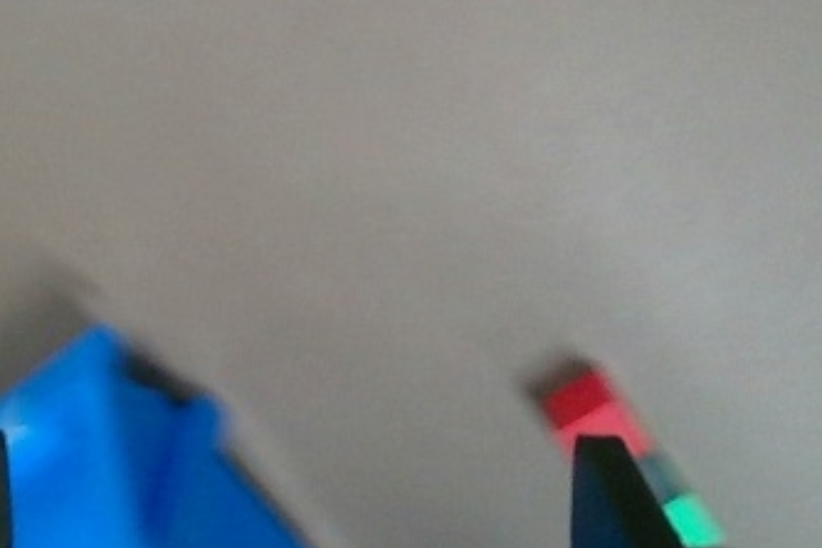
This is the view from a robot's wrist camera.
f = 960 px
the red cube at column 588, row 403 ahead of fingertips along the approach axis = 32 centimeters
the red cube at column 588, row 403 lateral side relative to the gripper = right
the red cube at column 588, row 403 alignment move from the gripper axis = 13 centimeters right / 10 centimeters down
